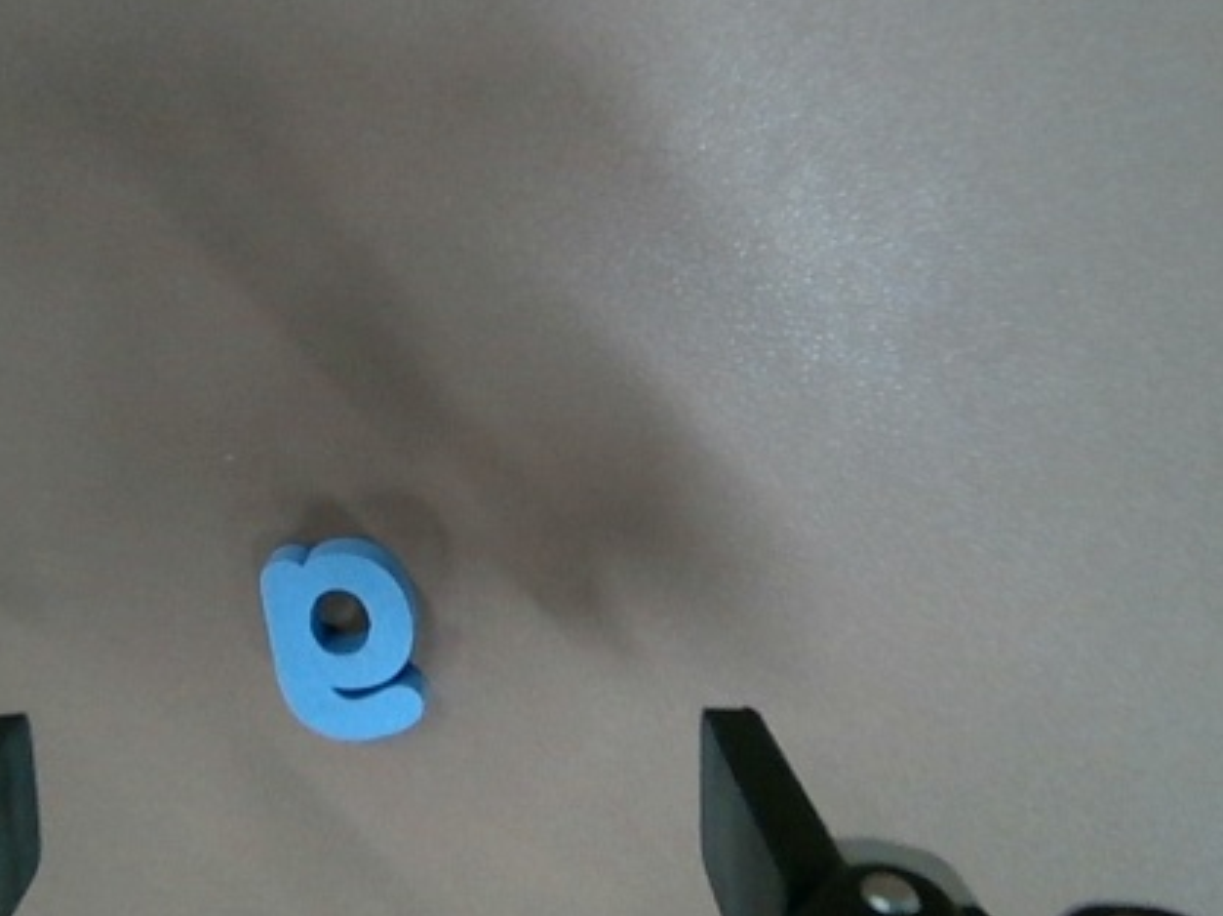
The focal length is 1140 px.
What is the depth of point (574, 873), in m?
0.197
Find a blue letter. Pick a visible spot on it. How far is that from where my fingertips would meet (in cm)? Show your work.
Where the fingertips would meet: pixel (371, 730), depth ≈ 16.4 cm
Blue letter: pixel (352, 686), depth ≈ 18.3 cm
Forward = object depth - fingertip depth = 18.3 - 16.4 = 1.9 cm
Right of the fingertips ≈ -0.4 cm
Down from the fingertips ≈ 0.0 cm
Total distance = √(forward² + right² + down²) = √(1.9² + (-0.4)² + 0.0²) = 1.9 cm
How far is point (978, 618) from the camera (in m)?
0.183
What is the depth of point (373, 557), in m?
0.181
